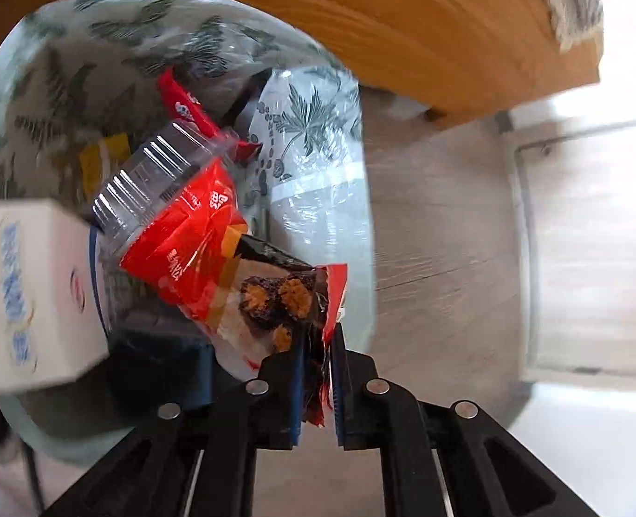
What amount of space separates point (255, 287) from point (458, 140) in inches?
29.36

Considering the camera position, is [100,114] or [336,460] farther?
[336,460]

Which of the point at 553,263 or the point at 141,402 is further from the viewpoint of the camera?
the point at 553,263

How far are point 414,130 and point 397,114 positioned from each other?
0.055 metres

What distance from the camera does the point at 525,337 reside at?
837 millimetres

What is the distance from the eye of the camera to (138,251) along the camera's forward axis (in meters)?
0.123

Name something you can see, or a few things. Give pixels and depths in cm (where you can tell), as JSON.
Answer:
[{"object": "wooden side rail", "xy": [302, 12]}, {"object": "red snack wrapper", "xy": [237, 277], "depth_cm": 12.2}, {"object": "white carton", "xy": [19, 291]}, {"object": "ribbed clear plastic tub", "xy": [149, 184]}]

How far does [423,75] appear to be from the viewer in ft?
1.226

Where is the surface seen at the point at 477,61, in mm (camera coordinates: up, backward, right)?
(300, -306, 241)

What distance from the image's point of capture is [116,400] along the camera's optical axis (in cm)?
11.3

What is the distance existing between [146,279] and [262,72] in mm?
158

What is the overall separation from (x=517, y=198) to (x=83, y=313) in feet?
3.721

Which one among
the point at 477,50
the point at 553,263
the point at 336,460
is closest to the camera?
the point at 477,50

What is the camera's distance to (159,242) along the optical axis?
12.6 centimetres

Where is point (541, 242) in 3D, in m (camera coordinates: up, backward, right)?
(0.058, -0.781, 0.786)

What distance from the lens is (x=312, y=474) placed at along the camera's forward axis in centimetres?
37.1

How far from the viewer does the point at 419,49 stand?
0.980ft

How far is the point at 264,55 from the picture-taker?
6.10 inches
